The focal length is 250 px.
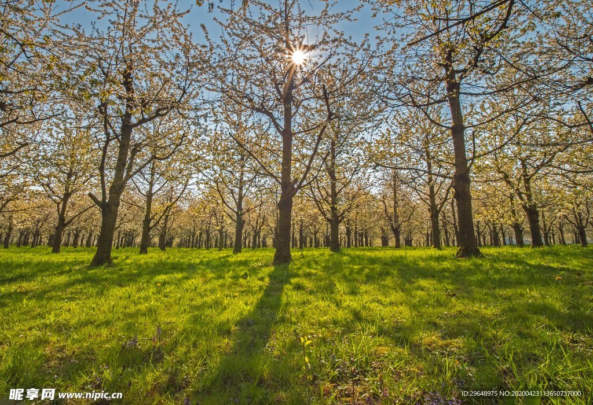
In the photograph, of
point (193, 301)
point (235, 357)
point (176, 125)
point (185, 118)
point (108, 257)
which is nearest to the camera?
point (235, 357)

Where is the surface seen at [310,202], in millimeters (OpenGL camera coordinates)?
(1221, 25, -21297)

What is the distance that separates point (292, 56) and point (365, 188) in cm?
1141

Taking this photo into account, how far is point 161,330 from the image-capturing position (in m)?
3.84

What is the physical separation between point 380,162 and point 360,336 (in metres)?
10.3

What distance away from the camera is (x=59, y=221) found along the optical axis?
66.5ft

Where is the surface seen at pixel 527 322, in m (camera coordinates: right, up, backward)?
(3.39, -1.76, -3.63)

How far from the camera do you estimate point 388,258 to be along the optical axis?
410 inches

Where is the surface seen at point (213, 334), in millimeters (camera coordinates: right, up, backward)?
(-1274, -2034, -3822)

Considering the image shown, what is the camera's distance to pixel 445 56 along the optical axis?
5609mm

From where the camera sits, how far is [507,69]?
23.5 feet

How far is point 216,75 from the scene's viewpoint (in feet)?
33.3

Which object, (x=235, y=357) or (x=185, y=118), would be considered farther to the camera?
(x=185, y=118)

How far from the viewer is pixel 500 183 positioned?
20.8 m

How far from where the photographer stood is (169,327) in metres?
4.07

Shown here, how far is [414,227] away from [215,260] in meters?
45.3

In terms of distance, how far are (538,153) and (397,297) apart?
1041cm

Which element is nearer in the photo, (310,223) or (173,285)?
(173,285)

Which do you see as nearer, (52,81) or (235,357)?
(235,357)

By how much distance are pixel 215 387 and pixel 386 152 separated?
37.2 feet

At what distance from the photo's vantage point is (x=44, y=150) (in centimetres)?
1352

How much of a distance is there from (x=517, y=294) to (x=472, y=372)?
11.3 feet

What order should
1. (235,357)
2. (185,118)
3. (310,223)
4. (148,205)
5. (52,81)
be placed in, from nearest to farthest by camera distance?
(235,357) → (52,81) → (185,118) → (148,205) → (310,223)
